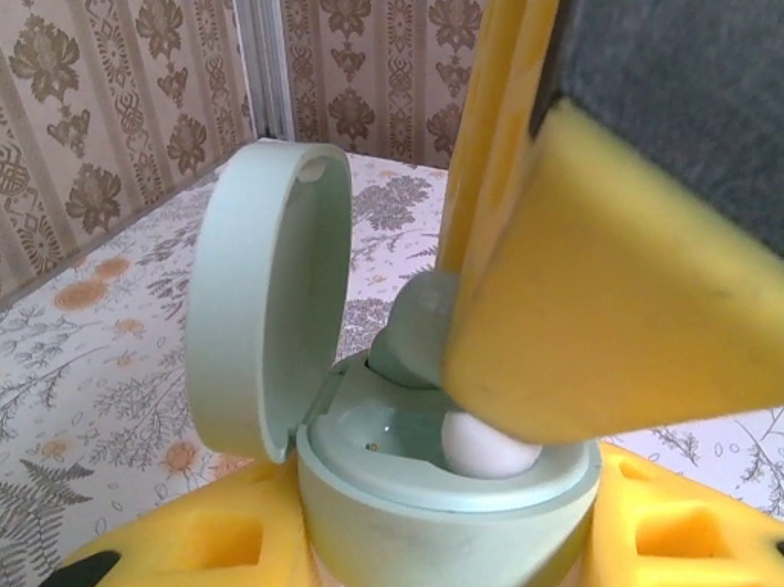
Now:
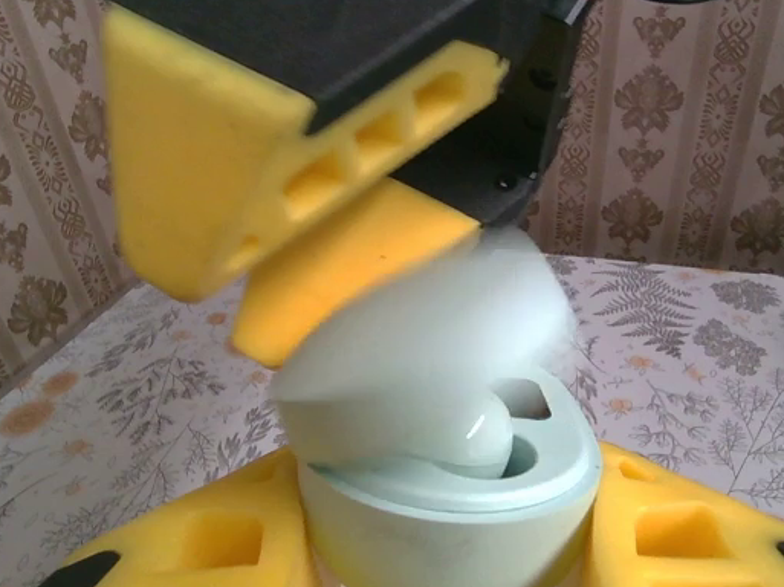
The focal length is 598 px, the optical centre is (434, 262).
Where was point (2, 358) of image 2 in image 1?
[58, 240]
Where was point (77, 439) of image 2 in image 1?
[128, 318]
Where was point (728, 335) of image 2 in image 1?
hidden
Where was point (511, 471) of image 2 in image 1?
moved
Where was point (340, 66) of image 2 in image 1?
moved
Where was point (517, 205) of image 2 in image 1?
moved
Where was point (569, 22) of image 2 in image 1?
moved
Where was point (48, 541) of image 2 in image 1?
[100, 404]
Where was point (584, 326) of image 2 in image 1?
hidden
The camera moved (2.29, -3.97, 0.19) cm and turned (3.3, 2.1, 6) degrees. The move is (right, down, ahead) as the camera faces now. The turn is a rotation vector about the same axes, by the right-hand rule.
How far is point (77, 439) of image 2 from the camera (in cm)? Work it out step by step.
In image 1: (128, 318)
Lens distortion: small
Without the rotation = (128, 318) rotated by (-3.3, -2.1, -6) degrees = (107, 388)
Shift in y = 388 − 439 = -51 px
Pixels from centre = 388 − 262 = 126 px
Depth = (focal length × move down − pixels from centre × move ahead) ÷ shift = (598 × (-3.97) − 126 × 0.19) ÷ (-51) = (-2374.06 − 23.94) ÷ (-51) = -2398 ÷ (-51) = 47.0 cm
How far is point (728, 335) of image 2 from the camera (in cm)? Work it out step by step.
In image 1: hidden, so can't triangulate
Estimated depth ≈ 53.5 cm
